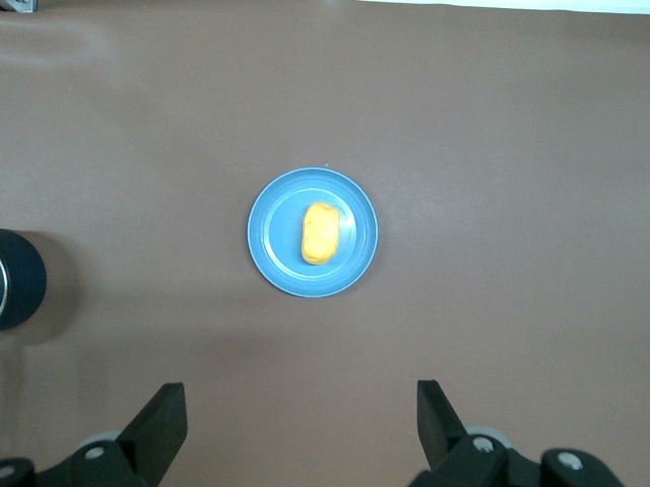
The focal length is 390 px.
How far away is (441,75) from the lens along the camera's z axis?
2.040 ft

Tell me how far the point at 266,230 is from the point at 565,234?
476 mm

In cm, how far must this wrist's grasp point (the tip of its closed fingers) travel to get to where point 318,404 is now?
49.4

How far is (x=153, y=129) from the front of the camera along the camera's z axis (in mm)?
614

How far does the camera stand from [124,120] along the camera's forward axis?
0.612 metres

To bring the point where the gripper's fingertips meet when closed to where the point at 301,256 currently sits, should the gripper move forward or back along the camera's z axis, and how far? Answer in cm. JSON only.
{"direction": "forward", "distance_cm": 44.5}

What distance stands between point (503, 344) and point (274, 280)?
377mm

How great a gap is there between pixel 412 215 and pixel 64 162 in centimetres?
55.4

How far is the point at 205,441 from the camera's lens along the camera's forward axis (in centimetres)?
61.3

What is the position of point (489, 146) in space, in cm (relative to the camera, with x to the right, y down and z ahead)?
(25.8, -15.7, 62.4)

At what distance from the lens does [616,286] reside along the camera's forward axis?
0.629m

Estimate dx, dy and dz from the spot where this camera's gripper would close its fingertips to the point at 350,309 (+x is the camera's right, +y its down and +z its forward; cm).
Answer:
(4.8, 4.3, 45.7)

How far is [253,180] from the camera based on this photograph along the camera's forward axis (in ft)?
2.026

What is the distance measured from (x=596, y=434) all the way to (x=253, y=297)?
0.594 meters

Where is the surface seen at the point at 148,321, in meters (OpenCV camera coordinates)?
(-0.280, 0.120, 0.614)

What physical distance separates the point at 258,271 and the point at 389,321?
0.725 ft

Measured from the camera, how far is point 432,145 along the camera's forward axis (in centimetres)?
62.2

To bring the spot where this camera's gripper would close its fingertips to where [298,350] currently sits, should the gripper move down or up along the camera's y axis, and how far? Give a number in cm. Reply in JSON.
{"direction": "down", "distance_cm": 10.6}

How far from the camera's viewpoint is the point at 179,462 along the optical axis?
0.609 metres

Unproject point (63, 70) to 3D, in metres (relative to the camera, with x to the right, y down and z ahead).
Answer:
(-0.413, -0.274, 0.610)

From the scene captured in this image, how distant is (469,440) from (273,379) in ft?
1.802

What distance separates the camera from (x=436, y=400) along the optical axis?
5.07 inches
